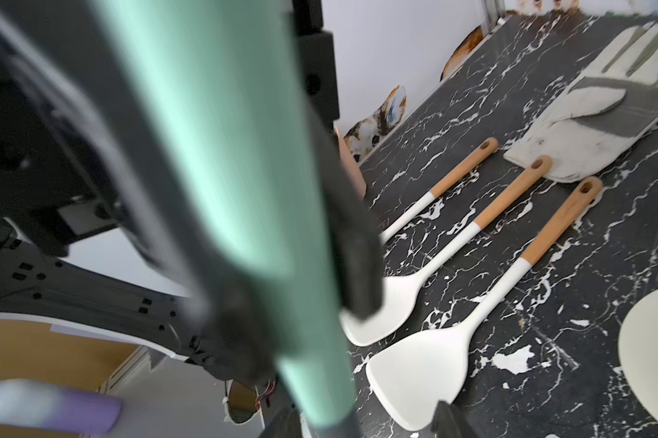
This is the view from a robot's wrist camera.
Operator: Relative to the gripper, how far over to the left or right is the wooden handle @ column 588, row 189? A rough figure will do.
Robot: 26cm right or so.
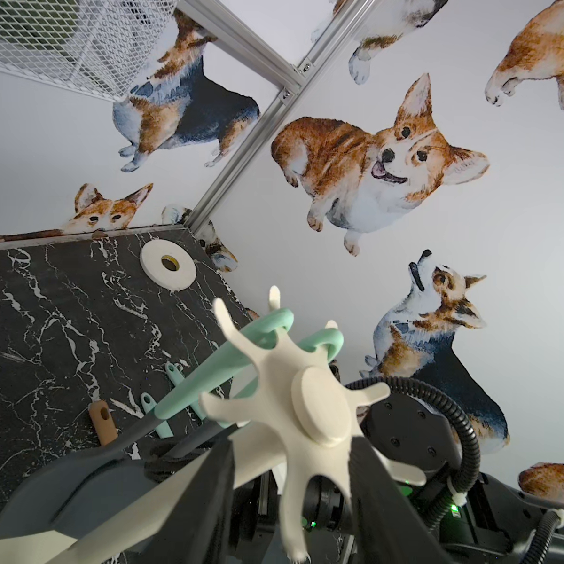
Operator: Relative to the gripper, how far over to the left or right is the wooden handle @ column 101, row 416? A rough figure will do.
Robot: 26cm left or so.
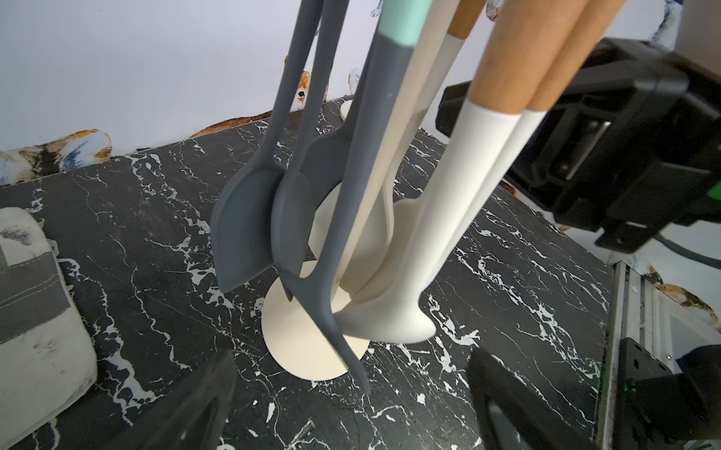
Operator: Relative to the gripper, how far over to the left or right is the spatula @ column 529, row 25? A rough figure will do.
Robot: 4cm right or so.
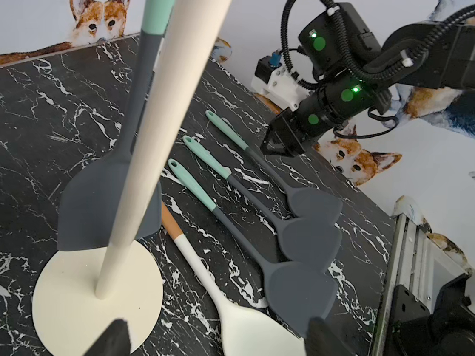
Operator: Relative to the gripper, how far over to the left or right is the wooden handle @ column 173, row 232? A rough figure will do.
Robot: 6cm left or so.
